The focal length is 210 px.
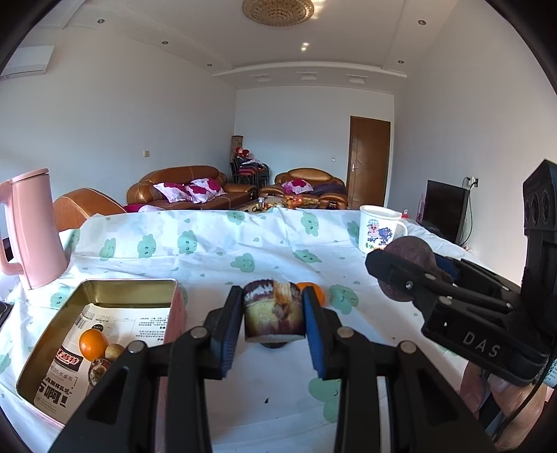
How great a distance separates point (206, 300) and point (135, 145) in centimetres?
292.1

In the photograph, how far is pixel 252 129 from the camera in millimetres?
4366

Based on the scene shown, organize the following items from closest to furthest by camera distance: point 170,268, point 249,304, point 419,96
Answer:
point 249,304 → point 170,268 → point 419,96

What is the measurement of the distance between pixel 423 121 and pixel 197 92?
381.5 cm

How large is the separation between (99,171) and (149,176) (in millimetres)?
749

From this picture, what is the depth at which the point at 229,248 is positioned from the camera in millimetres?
434

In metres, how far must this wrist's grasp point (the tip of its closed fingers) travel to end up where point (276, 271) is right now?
0.228

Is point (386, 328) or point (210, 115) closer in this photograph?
point (386, 328)

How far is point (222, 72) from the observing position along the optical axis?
319.9 cm

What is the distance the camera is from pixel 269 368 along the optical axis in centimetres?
17.7

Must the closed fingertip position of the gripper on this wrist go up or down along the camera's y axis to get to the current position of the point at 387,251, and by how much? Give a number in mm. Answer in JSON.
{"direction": "up", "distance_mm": 26}

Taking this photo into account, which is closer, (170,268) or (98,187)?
(170,268)

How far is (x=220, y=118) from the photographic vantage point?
3.895 m

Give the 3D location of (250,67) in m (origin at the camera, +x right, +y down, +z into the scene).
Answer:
(-0.410, -3.235, 3.057)

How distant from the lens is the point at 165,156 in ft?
9.118

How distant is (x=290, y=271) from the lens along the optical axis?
1.159ft

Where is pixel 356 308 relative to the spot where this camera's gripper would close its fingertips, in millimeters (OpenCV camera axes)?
(111, 59, 126)

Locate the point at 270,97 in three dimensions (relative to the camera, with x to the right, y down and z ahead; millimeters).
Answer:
(-49, -3161, 4024)

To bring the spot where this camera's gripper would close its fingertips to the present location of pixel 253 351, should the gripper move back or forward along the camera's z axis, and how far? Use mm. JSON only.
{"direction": "forward", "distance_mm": 66}

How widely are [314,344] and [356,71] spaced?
14.076 feet

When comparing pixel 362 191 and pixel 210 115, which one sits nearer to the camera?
pixel 210 115

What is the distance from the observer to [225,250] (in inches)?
16.87

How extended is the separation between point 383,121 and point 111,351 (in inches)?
193.42

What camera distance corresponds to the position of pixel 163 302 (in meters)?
0.241

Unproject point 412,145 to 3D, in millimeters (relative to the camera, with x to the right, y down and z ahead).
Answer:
(2331, -1547, 2751)

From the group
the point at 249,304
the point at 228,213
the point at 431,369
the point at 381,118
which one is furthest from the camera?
the point at 381,118

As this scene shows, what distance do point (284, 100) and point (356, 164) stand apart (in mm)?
2097
